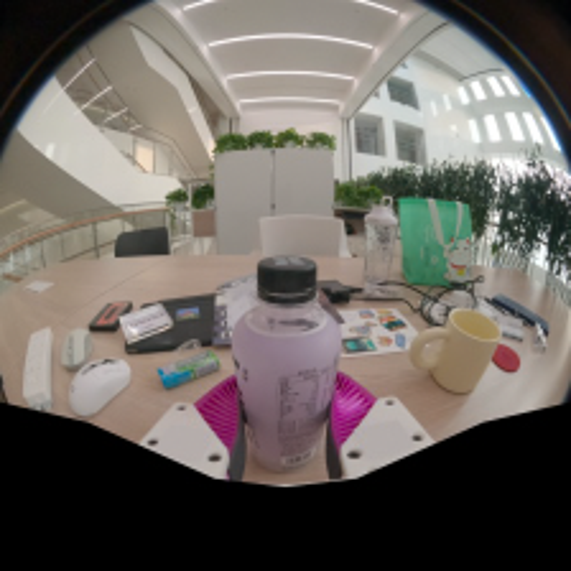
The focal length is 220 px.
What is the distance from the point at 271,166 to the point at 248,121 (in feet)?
14.71

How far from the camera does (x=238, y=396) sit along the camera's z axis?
105mm

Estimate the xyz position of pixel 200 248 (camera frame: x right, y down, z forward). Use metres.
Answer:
(-1.297, -0.534, 3.128)

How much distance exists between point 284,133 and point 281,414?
3310 millimetres

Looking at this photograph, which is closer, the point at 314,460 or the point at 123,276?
the point at 314,460

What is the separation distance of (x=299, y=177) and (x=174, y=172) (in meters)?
4.33

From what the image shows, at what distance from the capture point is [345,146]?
17.459 ft

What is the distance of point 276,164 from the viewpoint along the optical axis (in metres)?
2.61

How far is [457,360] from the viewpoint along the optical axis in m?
0.19

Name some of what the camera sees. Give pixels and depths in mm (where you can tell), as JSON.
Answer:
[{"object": "dark screw cap", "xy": [286, 274], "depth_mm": 85}, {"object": "dark notebook", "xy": [174, 322], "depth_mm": 358}, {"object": "clear plastic water bottle", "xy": [284, 353]}, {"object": "green bag", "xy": [434, 238], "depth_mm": 521}, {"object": "cream mug", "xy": [462, 347], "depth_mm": 187}, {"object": "clear glass jar", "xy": [383, 248]}]

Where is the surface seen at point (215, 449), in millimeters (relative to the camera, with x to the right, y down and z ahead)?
(-27, 63, 63)

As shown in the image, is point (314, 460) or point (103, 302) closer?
point (314, 460)

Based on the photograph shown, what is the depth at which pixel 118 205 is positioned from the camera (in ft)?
9.27

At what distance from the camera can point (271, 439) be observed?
10.2 cm

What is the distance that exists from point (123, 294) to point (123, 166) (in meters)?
3.95

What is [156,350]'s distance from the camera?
0.944 ft

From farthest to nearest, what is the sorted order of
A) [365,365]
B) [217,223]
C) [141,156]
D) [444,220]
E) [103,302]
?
[141,156] → [217,223] → [444,220] → [103,302] → [365,365]

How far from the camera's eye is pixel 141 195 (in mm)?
3489
